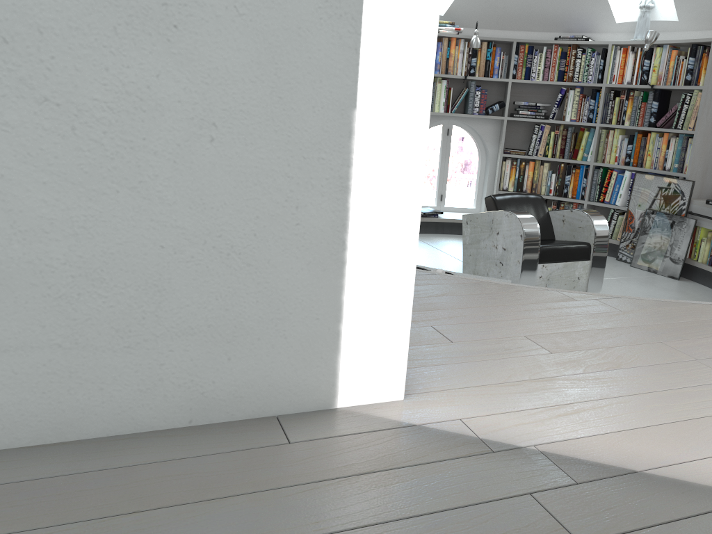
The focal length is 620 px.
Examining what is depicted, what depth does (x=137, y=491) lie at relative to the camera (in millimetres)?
1014

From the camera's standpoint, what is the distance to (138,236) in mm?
1098

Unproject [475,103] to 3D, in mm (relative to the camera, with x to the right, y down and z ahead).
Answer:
(1236, -1498, 6387)

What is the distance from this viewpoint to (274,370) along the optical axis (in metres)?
1.26

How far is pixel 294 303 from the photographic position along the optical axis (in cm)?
124

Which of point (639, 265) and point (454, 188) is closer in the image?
point (639, 265)

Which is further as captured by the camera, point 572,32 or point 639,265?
point 572,32

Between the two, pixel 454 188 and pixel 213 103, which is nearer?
pixel 213 103

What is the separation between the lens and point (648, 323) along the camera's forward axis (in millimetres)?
2028

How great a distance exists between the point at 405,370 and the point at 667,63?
538 centimetres

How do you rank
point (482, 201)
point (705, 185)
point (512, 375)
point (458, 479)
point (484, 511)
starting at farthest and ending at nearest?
point (482, 201)
point (705, 185)
point (512, 375)
point (458, 479)
point (484, 511)

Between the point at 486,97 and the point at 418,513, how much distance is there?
19.2 ft

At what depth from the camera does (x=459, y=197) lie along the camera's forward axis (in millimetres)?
33914

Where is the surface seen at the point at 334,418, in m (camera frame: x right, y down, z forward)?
(-0.04, 0.36, 1.29)

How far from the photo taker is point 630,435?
130cm

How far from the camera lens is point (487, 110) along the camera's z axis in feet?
21.1

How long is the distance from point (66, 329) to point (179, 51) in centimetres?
53

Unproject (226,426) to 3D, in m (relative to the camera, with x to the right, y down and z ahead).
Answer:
(-0.26, 0.36, 1.23)

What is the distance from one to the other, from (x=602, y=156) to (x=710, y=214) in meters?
1.24

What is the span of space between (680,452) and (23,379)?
4.15 feet

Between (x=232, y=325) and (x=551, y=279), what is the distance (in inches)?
141

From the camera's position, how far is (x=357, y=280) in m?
1.28

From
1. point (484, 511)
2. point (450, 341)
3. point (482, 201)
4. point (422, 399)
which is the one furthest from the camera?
point (482, 201)
